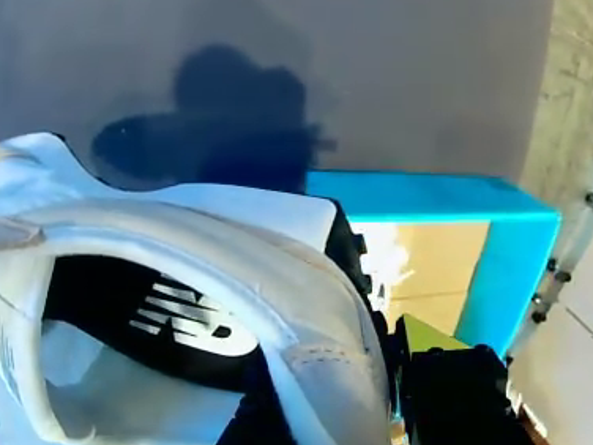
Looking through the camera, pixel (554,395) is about 1.393 m away.
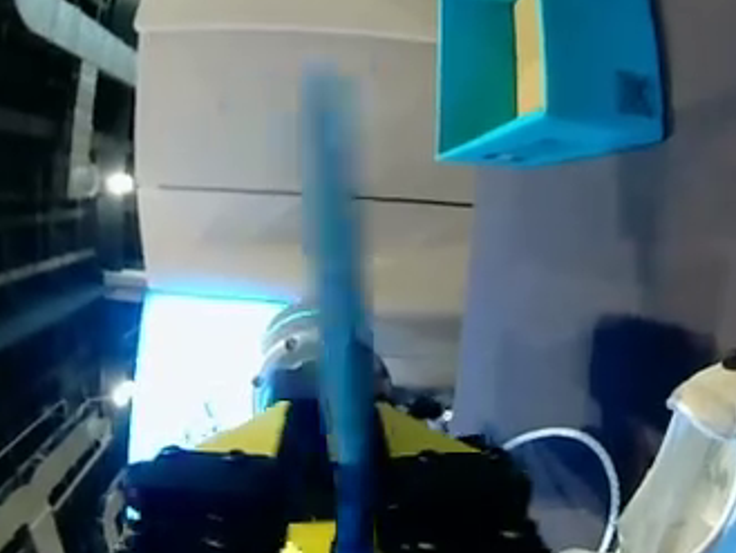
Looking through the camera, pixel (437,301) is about 2.179 m away.
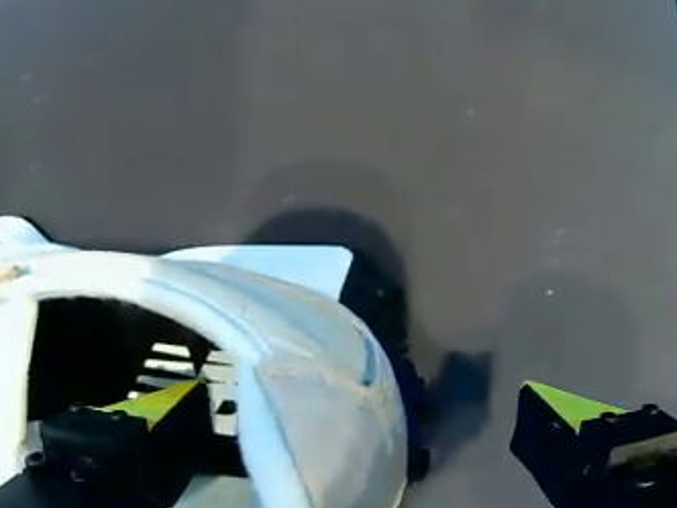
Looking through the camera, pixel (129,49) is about 0.166 m away.
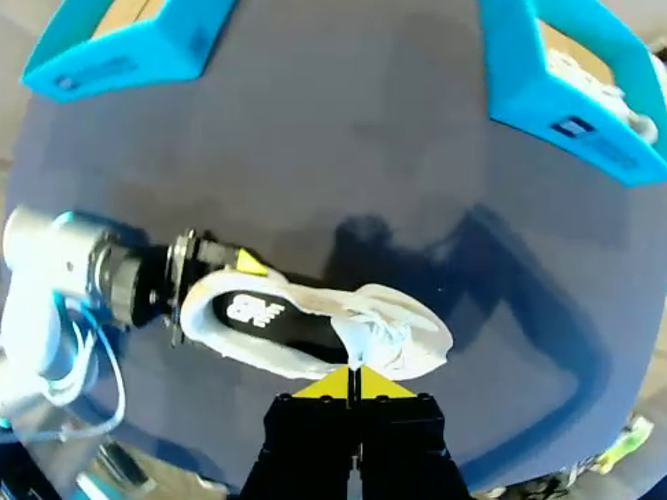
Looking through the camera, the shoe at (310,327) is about 0.309 m away.
